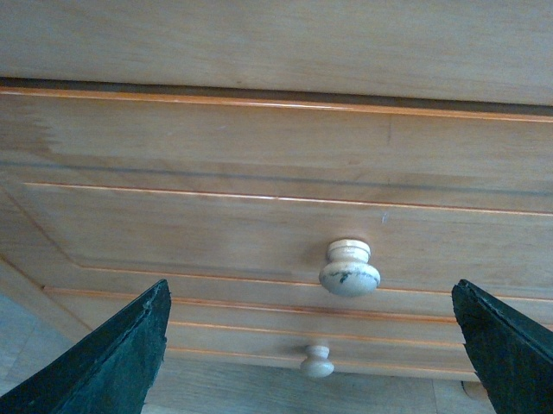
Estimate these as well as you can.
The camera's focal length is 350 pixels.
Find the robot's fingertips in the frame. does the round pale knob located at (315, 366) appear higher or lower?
Lower.
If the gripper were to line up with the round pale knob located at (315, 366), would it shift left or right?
Right.
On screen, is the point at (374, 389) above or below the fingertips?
Below.
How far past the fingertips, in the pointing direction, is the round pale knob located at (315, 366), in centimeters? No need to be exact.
About 9 centimeters.
